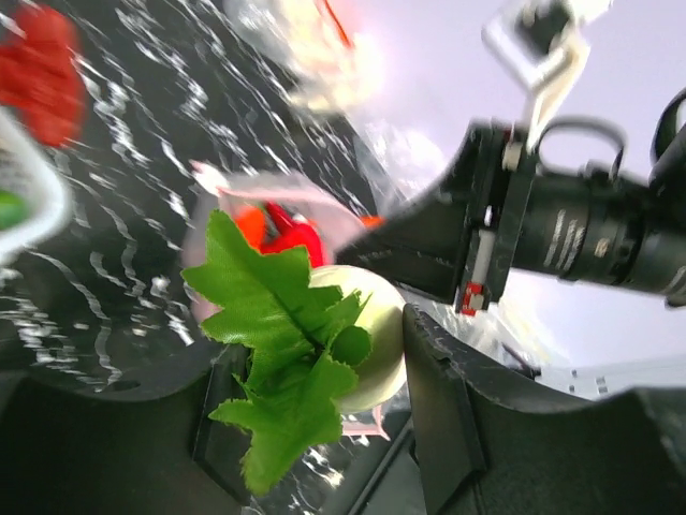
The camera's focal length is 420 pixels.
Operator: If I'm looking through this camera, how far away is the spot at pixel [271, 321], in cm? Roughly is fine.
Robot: The depth of the spot at pixel [271, 321] is 11 cm.
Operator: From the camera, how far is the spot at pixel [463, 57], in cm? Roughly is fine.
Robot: The photo places the spot at pixel [463, 57] at a depth of 66 cm.
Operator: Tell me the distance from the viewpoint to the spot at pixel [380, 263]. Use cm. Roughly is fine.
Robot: Along the camera's viewing axis, the spot at pixel [380, 263] is 26 cm out.
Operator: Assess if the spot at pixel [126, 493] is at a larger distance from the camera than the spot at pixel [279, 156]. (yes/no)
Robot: No
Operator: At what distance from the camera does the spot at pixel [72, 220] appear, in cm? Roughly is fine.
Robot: The spot at pixel [72, 220] appears at a camera distance of 41 cm.
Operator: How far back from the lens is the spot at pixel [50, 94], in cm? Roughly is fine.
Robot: From where the picture was taken, the spot at pixel [50, 94] is about 27 cm away.
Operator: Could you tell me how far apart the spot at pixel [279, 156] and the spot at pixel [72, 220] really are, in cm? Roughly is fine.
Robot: The spot at pixel [72, 220] lies at a distance from the spot at pixel [279, 156] of about 29 cm.
